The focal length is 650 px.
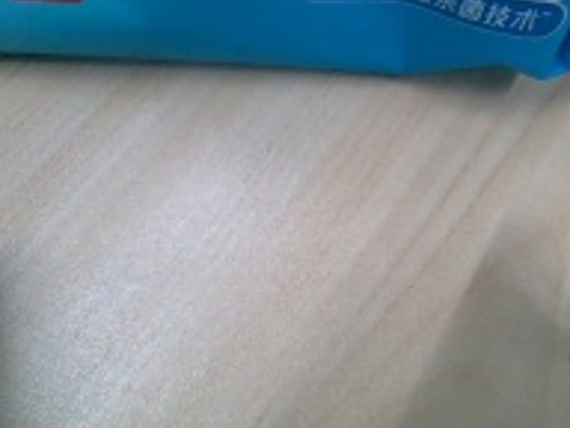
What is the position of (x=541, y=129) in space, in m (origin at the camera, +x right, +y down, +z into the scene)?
(0.046, -0.015, 0.122)

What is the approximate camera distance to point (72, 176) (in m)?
0.107

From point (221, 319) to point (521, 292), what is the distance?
0.048 m

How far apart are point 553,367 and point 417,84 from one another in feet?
0.176

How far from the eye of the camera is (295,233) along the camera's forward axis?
10.8cm

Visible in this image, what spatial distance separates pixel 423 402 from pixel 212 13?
0.069 meters

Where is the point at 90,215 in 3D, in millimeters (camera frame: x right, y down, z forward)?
(-33, 0, 105)

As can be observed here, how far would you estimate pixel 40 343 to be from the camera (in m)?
0.095

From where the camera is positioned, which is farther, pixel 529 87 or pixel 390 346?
pixel 529 87

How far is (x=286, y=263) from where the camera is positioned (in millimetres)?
106

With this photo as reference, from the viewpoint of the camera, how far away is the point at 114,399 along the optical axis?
3.67 inches

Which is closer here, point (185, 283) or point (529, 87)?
point (185, 283)

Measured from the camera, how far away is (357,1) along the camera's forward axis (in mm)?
105

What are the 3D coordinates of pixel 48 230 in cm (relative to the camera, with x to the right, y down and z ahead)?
(-3.9, 0.3, 10.3)

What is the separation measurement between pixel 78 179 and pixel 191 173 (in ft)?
0.064

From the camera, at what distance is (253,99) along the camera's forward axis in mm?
118

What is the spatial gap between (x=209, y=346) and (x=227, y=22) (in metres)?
0.053

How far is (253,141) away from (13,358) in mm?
54

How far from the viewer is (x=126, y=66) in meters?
0.118

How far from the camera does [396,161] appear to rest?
0.116 m
